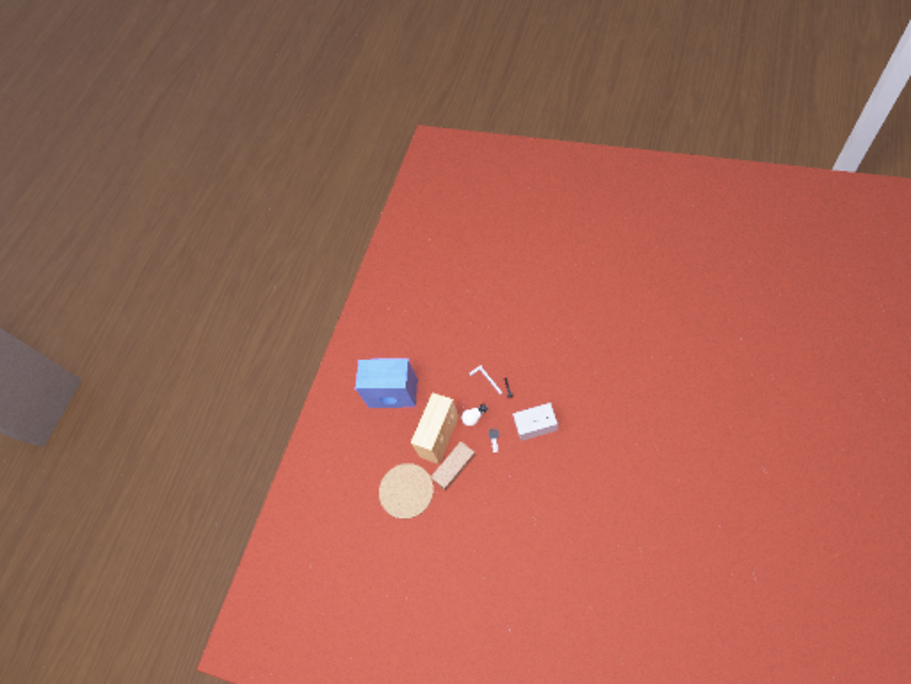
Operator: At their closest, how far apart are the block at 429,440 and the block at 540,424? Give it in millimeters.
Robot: 98 mm
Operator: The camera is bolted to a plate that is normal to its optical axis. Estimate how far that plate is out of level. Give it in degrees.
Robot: 29 degrees
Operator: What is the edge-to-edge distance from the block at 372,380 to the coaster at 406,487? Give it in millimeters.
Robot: 106 mm
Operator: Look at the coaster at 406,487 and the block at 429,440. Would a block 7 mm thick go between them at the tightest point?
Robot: yes
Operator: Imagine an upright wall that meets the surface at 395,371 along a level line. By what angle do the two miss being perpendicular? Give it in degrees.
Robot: 0 degrees
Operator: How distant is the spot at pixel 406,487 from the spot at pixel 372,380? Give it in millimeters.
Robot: 191 mm
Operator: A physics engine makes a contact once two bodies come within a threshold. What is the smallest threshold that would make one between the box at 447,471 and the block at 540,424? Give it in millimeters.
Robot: 81 mm
